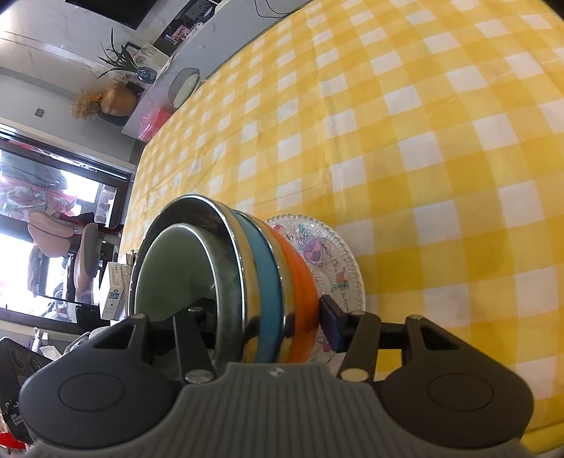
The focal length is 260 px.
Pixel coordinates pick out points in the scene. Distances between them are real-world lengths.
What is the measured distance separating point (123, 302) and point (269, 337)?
49.3cm

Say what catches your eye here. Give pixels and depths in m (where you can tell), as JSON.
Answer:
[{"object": "orange band", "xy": [300, 282]}, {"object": "pale green bowl", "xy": [176, 267], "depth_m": 0.156}, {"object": "blue band", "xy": [264, 267]}]

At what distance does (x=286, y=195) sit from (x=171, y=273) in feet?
0.441

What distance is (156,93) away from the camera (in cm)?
170.8

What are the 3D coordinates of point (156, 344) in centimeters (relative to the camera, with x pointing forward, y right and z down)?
(8.6, -4.5, 4.0)

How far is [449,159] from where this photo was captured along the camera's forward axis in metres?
0.150

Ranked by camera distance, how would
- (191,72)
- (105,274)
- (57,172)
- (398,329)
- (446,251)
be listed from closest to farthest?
(398,329) → (446,251) → (105,274) → (191,72) → (57,172)

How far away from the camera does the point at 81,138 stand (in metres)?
1.927

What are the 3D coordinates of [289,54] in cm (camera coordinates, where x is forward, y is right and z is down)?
(30.9, 1.7, -25.9)

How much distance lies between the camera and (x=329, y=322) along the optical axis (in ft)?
0.358

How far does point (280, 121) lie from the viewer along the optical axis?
282 mm

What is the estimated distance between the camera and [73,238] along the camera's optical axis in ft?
4.684

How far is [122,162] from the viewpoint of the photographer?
7.539 feet

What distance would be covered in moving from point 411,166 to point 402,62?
0.116 meters

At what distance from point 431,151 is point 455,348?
148mm

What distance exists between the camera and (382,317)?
0.162 meters

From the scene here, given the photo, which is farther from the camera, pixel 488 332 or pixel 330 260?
pixel 330 260

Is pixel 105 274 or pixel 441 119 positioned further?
pixel 105 274
